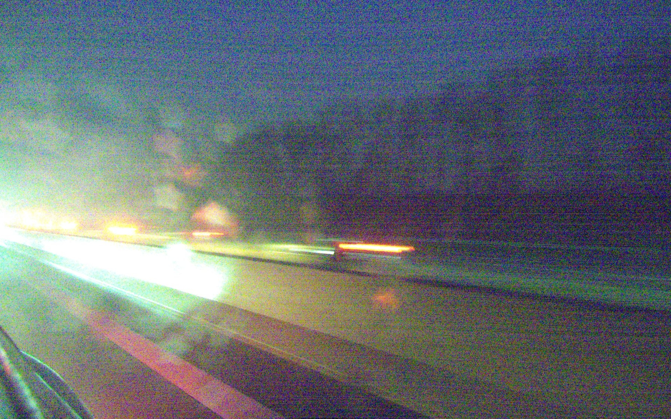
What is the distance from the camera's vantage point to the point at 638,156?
30.5m

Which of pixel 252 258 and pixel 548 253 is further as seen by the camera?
pixel 548 253

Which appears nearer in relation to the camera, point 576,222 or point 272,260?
point 272,260

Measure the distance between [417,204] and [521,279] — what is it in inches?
1125

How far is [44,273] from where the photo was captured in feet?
30.4

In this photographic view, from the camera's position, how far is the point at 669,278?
1281 centimetres

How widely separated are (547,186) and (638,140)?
7.84 meters

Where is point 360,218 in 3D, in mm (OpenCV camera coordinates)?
(3577, 1201, 42039)

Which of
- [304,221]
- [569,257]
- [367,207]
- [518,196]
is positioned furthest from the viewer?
[304,221]

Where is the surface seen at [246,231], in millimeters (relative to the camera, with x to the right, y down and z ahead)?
(-13020, 3495, 54014)

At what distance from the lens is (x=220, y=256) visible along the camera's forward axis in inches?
751

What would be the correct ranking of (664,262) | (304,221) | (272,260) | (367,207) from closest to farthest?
(272,260) → (664,262) → (367,207) → (304,221)

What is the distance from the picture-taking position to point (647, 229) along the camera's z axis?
2431 cm

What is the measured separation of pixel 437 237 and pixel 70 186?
3366cm

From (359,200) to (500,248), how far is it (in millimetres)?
20760

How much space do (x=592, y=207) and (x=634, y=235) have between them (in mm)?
4790

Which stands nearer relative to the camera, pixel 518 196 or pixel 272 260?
pixel 272 260

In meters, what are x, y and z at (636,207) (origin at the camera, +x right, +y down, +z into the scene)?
(23.59, -0.05, 26.88)

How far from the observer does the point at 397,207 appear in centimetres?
4081

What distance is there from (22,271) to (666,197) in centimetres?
3822

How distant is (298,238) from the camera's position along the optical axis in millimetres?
42956

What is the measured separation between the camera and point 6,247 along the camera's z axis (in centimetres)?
1737

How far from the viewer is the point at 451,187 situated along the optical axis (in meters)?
38.8
